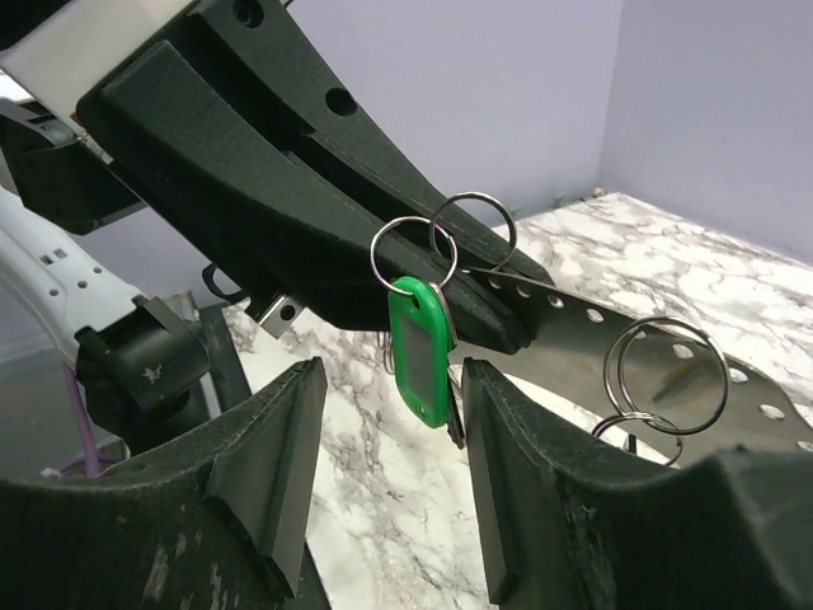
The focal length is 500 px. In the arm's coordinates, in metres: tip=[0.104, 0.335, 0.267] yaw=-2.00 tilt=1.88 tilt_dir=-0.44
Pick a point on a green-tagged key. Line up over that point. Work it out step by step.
Green-tagged key: at (419, 323)
Going straight down, the gripper lands at: (390, 373)
Error right in the picture ~ 0.010 m
Error up in the picture ~ -0.014 m (measured in the arm's xy plane; from this camera angle, the point appears above the landing spot)
Picture right, in the arm's axes = (cos(yaw), sin(yaw)) = (cos(-2.00), sin(-2.00)) = (-0.416, -0.909)
Picture up, in the arm's axes = (-sin(yaw), cos(yaw)) = (0.909, -0.416)
Move = error right * picture right + error up * picture up = 0.010 * (-0.416, -0.909) + (-0.014) * (0.909, -0.416) = (-0.017, -0.003) m
Target = tip + move = (0.104, 0.335) + (-0.017, -0.003) = (0.087, 0.332) m
Length of the move = sqrt((-0.017)**2 + (-0.003)**2) = 0.017 m
Already lined up (within 0.02 m)? 0.017 < 0.02, so yes
